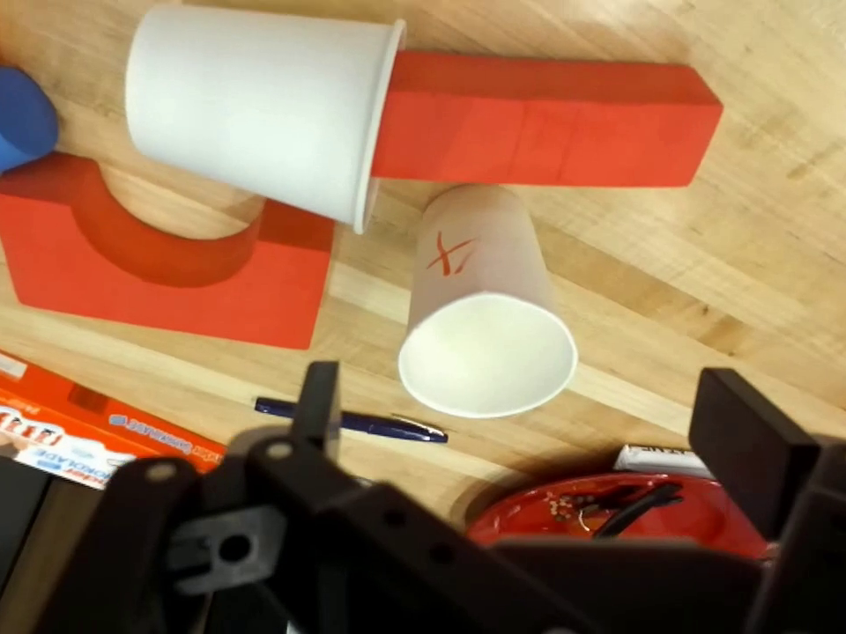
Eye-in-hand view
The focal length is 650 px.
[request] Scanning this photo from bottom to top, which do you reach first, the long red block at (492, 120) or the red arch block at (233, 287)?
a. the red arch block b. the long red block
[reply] a
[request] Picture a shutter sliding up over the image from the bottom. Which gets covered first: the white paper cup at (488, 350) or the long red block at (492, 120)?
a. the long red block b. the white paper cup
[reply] b
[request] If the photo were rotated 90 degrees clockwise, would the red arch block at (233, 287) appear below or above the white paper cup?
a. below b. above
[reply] b
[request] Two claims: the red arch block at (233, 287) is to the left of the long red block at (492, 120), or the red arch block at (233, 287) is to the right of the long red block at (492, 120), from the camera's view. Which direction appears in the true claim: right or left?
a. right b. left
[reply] b
